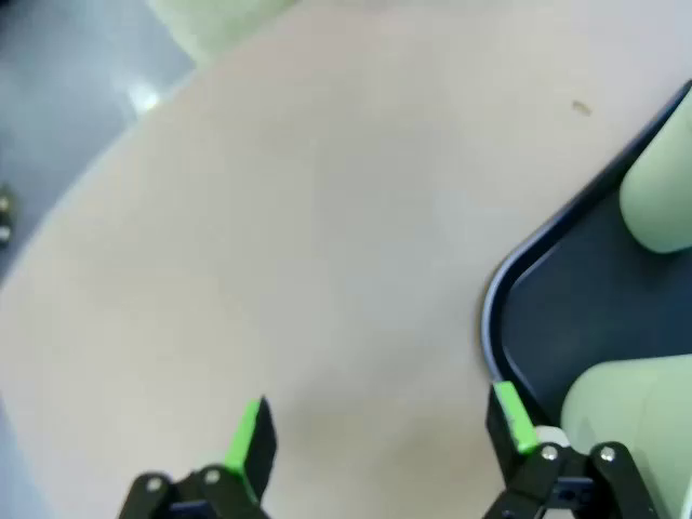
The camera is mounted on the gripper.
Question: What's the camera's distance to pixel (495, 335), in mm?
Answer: About 221 millimeters

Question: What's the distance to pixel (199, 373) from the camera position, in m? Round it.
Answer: About 0.26 meters

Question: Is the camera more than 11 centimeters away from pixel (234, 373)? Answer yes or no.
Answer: Yes

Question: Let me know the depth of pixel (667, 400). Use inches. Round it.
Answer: About 4 inches

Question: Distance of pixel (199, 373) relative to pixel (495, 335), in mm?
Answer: About 198 millimeters

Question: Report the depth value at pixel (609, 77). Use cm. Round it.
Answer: About 23 centimeters

